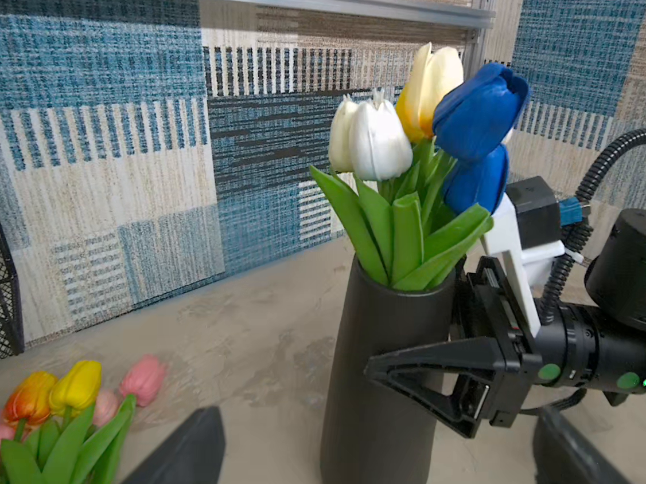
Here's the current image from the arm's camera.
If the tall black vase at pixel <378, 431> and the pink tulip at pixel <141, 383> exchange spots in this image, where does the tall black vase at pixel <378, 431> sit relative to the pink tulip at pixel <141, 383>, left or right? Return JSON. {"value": "left"}
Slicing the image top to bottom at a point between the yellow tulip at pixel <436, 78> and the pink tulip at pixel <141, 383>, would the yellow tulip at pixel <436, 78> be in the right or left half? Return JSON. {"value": "right"}
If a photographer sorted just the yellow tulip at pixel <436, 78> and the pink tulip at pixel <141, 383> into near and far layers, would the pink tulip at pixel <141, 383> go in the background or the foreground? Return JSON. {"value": "the background"}
